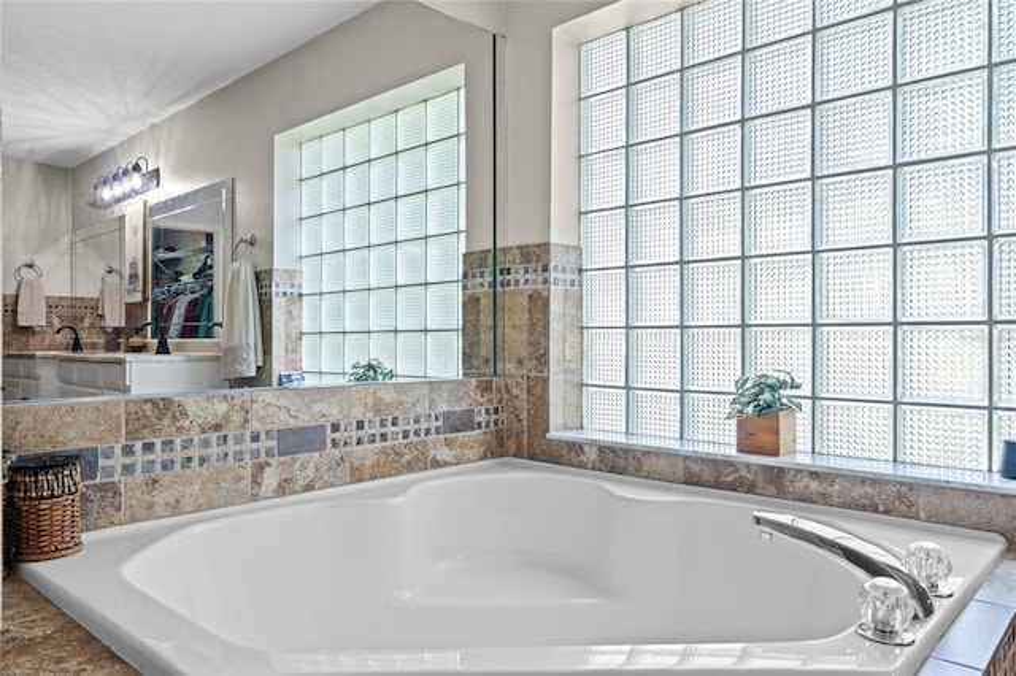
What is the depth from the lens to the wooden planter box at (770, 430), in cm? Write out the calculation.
Edge pixels: (736, 432), (796, 432)
Physical size across the line of sight ~ 16.7 cm
Size in pixels = 796 - 736 = 60 px
Focal length ~ 740 px
Depth = focal length * physical size / size in pixels = 740 * 16.7 / 60 = 206.0 cm
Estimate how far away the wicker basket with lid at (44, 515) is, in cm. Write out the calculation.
Edge pixels: (45, 455), (44, 560)
Physical size across the line of sight ~ 20.9 cm
Size in pixels = sqrt((45 - 44)**2 + (560 - 455)**2) = 105 px
Depth = focal length * physical size / size in pixels = 740 * 20.9 / 105 = 147.3 cm
